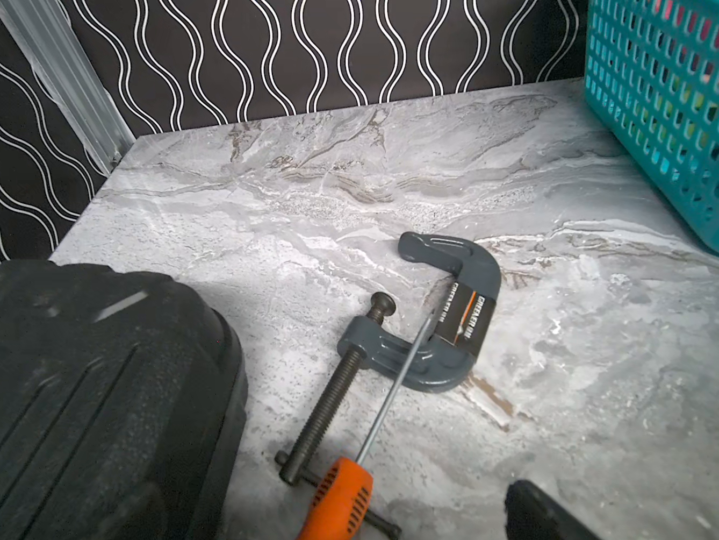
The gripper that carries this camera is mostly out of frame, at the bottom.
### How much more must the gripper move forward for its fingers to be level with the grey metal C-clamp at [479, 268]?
12.5 centimetres

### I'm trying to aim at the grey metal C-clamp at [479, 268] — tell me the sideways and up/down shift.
right 7.9 centimetres, up 1.2 centimetres

